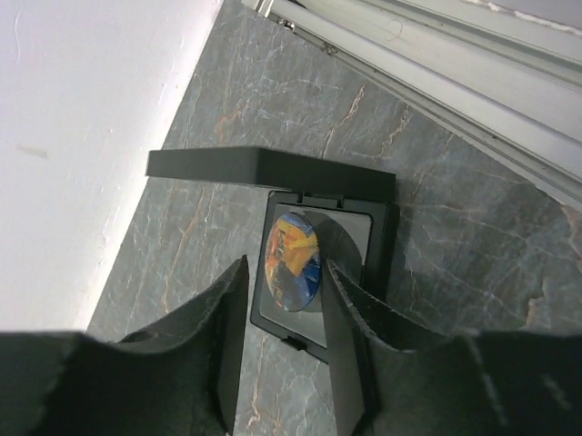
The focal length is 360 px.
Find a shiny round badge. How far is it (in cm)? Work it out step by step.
Location: (292, 253)
Opposite edges: (292, 213), (292, 311)
Span in the image = 311 - 213 = 98 px
Real span ≈ 4.1 cm
Distance from the camera = focal length · real span / span in the image = 360 · 4.1 / 98 = 15.1 cm
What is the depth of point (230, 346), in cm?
10.1
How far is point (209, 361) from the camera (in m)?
0.075
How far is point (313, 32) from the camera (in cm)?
19.6
